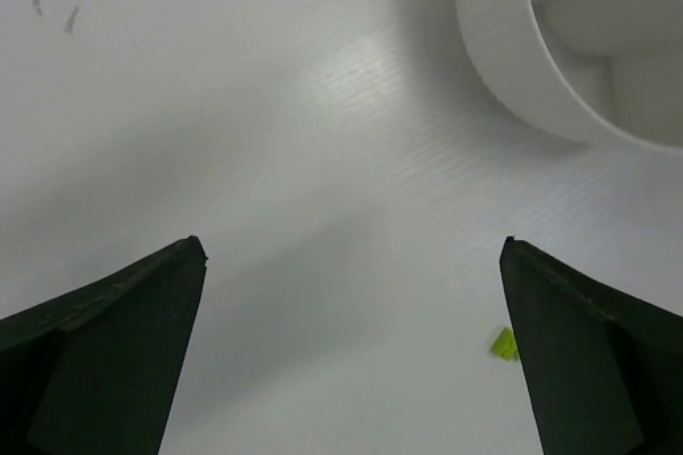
**The lime-green lego sideways from the fingers: how far?
(a) right 8.2 cm
(b) left 8.2 cm**
(a) right 8.2 cm

**How far past the fingertips, in the pointing direction, is the lime-green lego?
(a) 1.9 cm
(b) 3.6 cm**
(b) 3.6 cm

